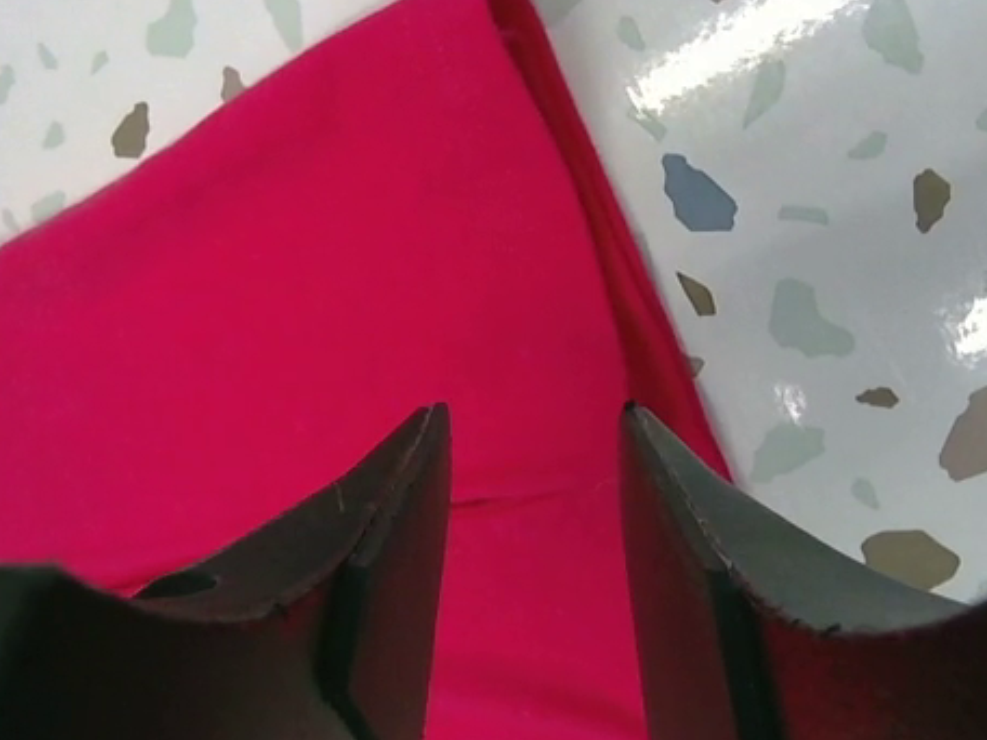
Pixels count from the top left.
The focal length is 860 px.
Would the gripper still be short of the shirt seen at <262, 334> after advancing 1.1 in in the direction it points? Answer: Yes.
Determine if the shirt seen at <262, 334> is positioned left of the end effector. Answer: Yes.
